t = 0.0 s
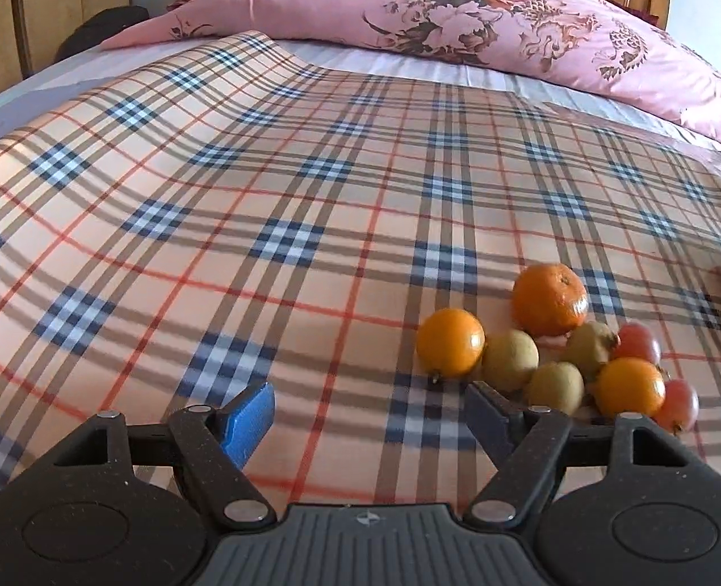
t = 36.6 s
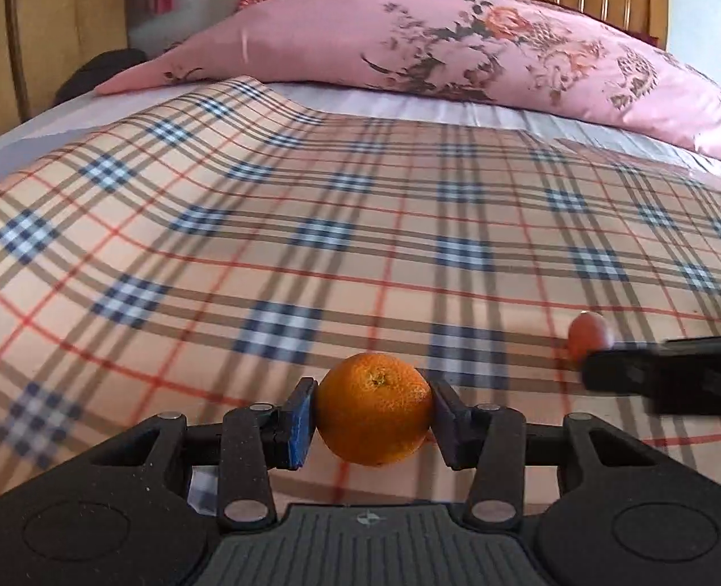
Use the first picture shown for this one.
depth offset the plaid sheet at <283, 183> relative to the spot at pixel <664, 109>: -0.32 m.
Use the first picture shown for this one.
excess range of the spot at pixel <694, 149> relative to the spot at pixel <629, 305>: 0.25 m.
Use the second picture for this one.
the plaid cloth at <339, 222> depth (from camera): 0.31 m.
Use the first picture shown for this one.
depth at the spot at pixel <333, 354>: 0.21 m.
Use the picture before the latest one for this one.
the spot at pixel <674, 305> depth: 0.23 m.
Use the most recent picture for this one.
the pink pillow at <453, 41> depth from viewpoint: 0.62 m.
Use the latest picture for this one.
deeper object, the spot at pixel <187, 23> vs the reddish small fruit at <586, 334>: The spot at pixel <187, 23>.
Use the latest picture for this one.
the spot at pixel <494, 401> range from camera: 0.19 m.
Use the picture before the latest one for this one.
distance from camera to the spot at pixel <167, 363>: 0.19 m.
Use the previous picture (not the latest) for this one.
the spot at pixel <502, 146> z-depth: 0.39 m.
